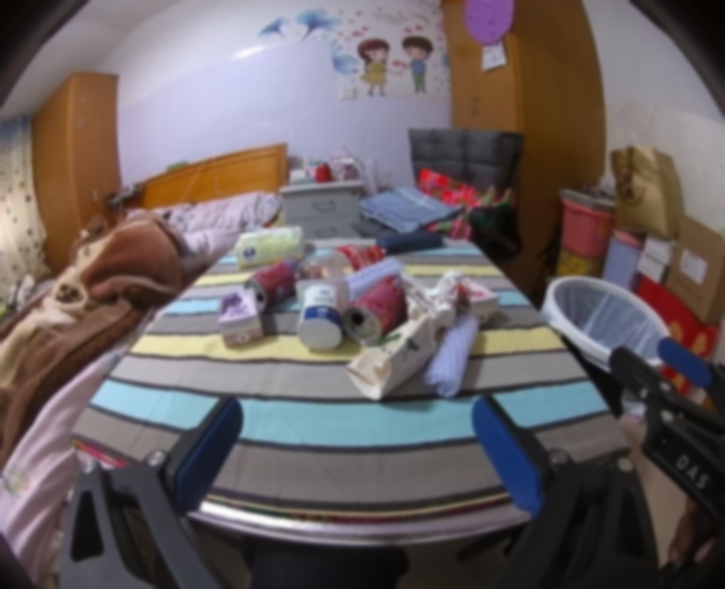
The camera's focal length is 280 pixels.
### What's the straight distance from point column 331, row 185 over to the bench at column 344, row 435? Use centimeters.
122.8

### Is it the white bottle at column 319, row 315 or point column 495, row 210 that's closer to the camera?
white bottle at column 319, row 315

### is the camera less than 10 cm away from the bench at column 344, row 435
no

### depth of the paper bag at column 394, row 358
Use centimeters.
21.7

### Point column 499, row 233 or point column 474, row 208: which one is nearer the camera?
point column 474, row 208

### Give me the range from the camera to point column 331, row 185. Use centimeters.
119.8

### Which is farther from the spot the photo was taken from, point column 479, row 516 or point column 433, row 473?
point column 433, row 473

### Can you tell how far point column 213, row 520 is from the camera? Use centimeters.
13.6

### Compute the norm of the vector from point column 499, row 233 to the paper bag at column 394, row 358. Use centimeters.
95.8

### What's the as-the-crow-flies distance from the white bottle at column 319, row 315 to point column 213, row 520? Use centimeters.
20.9

